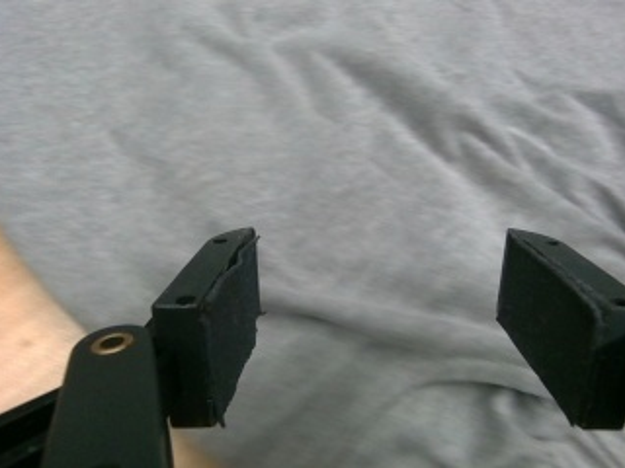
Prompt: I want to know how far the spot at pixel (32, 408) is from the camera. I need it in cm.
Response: about 6.4 centimeters

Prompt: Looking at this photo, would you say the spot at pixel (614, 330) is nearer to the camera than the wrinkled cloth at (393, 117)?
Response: yes

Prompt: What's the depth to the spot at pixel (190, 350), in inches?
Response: about 2.6 inches

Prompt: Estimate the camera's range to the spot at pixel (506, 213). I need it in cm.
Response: about 18.1 centimeters

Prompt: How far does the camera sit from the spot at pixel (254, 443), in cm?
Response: about 13.4 centimeters

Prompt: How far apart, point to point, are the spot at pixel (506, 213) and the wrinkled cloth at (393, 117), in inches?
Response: about 2.7 inches

